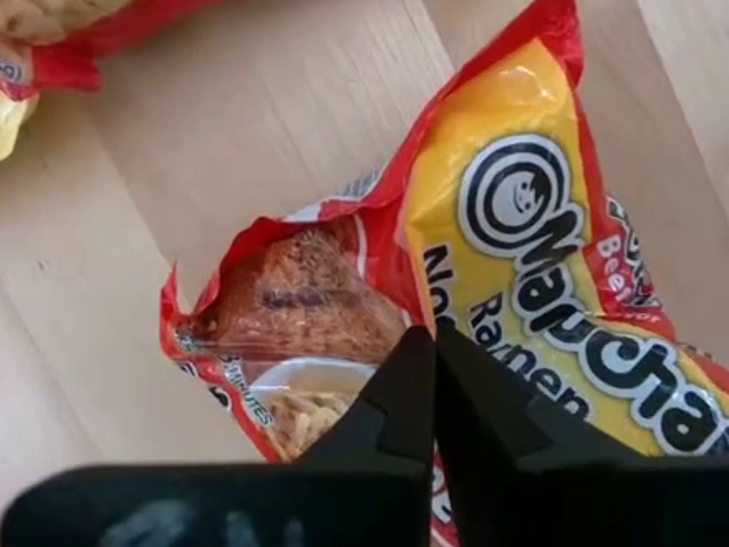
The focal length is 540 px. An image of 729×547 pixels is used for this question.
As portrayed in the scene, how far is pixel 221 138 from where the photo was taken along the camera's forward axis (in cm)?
14.6

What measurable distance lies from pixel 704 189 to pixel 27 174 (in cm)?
18.3

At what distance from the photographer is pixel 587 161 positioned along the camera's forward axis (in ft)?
0.352

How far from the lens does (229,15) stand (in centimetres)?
14.0

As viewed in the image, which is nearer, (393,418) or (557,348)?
(393,418)

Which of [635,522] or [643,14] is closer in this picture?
[635,522]

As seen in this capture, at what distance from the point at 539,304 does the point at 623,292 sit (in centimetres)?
2.1

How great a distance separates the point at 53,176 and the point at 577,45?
5.40 inches

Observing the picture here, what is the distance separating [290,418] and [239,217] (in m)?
0.057

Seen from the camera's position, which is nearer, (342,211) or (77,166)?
(342,211)

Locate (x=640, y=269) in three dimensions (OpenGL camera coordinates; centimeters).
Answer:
(6.5, 0.1, -12.4)

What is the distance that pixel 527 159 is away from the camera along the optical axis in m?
0.101

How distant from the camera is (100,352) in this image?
158mm

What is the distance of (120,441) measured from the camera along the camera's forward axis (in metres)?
0.162

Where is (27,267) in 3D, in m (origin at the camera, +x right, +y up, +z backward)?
(-0.096, 0.002, -0.156)

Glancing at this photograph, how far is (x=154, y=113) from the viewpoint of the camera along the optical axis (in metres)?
0.146

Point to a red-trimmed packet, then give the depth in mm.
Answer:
(550, 282), 116 mm

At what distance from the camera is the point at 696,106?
135 mm
